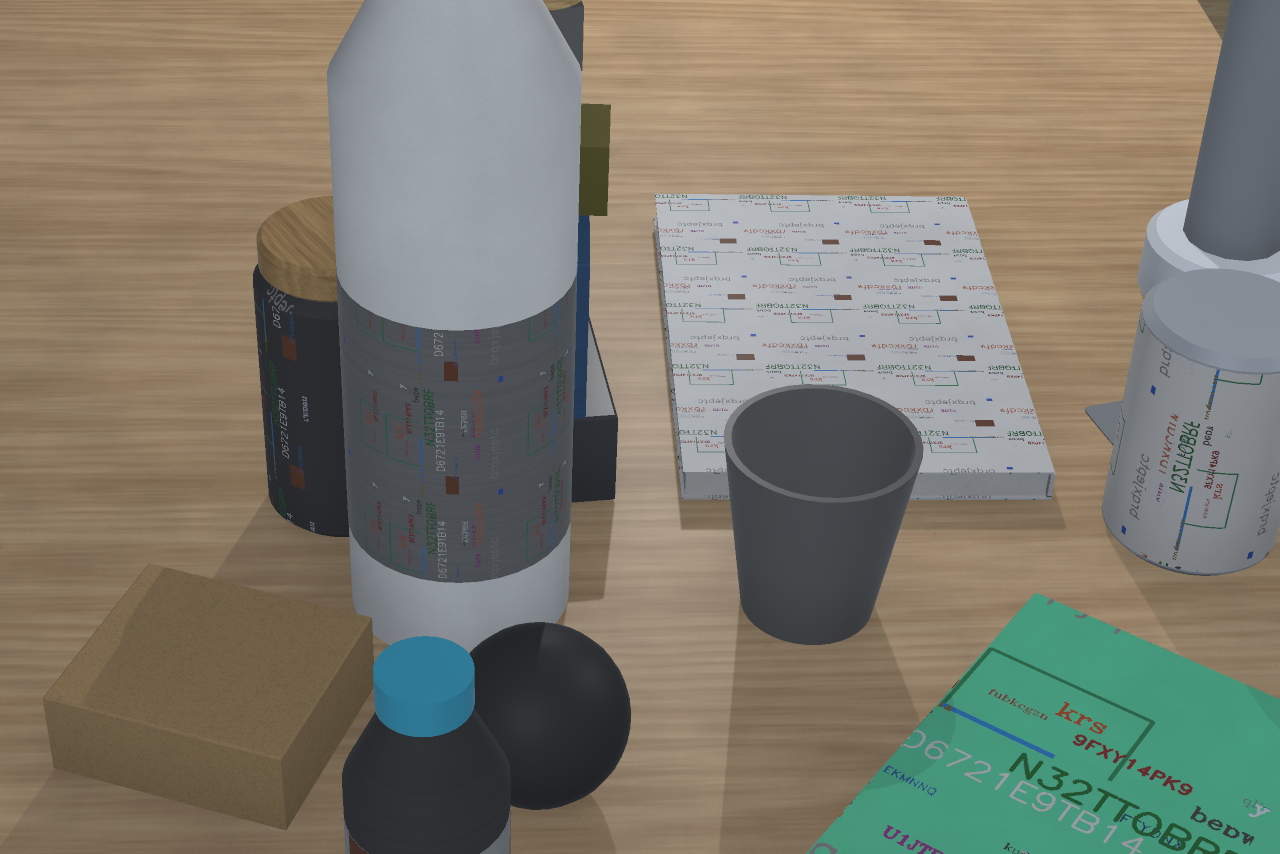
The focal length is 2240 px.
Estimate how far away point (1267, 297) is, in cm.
90.7
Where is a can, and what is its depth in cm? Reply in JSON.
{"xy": [1200, 426], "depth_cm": 88.9}
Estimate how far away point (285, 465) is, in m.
0.914
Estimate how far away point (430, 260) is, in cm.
76.7
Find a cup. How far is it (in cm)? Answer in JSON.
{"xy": [813, 541], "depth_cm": 84.9}
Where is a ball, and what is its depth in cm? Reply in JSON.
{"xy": [552, 711], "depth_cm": 77.1}
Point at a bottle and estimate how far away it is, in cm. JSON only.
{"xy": [426, 760], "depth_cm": 66.1}
